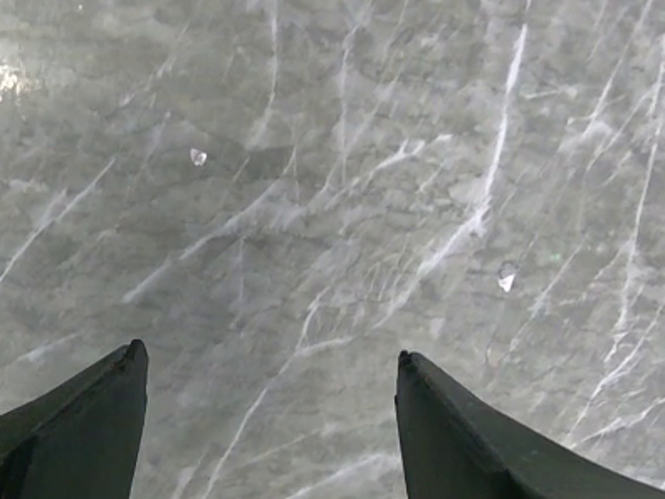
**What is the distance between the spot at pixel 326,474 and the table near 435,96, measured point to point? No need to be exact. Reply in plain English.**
Roughly 0.19 meters.

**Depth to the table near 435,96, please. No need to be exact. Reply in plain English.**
Maybe 0.31 meters.

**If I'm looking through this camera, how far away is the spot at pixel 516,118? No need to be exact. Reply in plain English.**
Close to 0.34 meters.

